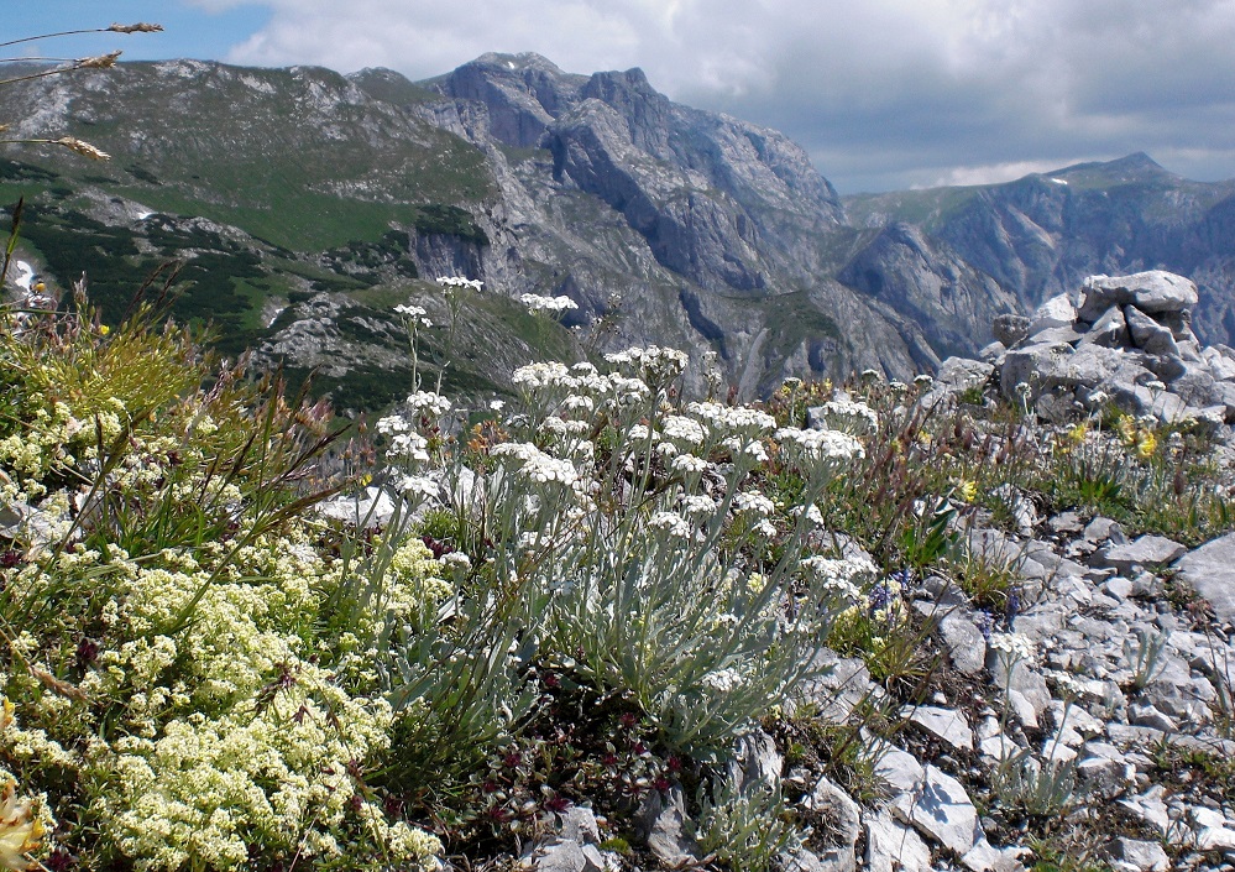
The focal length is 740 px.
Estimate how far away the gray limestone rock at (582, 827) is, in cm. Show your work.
Opposite edges: (559, 829), (599, 829)
Real span ≈ 20.7 cm
Span in pixels = 599 - 559 = 40 px
Depth = focal length * real span / span in pixels = 740 * 20.7 / 40 = 382.9 cm
